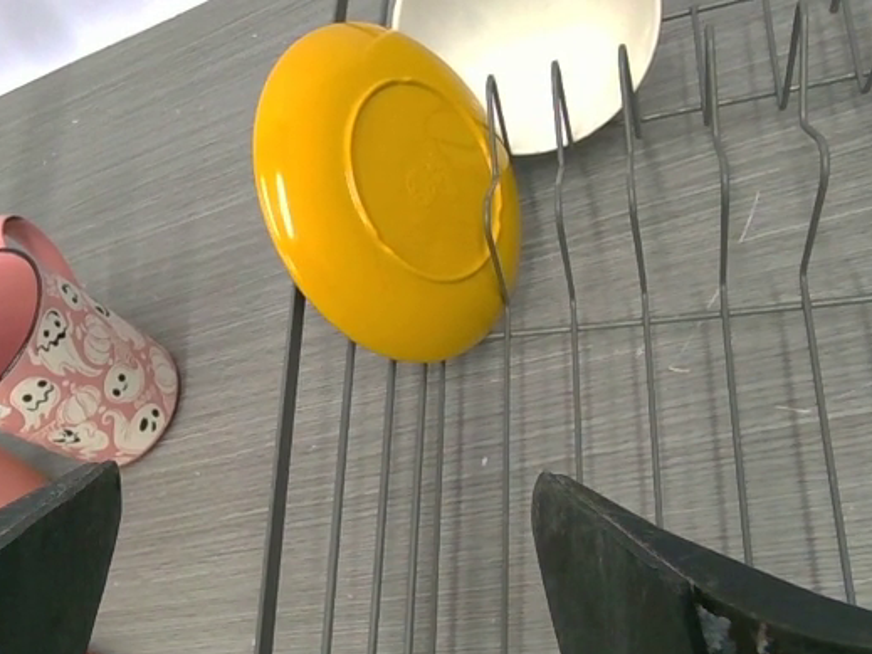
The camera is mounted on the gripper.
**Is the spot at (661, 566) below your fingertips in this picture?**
Yes.

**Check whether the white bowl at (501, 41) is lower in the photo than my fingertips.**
No.

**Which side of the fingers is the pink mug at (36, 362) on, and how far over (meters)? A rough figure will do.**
Left by 0.14 m.

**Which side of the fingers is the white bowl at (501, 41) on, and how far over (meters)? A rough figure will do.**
Right by 0.09 m.

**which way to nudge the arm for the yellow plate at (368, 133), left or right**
Right.

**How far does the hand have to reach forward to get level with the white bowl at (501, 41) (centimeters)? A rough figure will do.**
29 cm.

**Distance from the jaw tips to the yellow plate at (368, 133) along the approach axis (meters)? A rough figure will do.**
0.18 m.

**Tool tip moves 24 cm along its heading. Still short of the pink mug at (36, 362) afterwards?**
No.

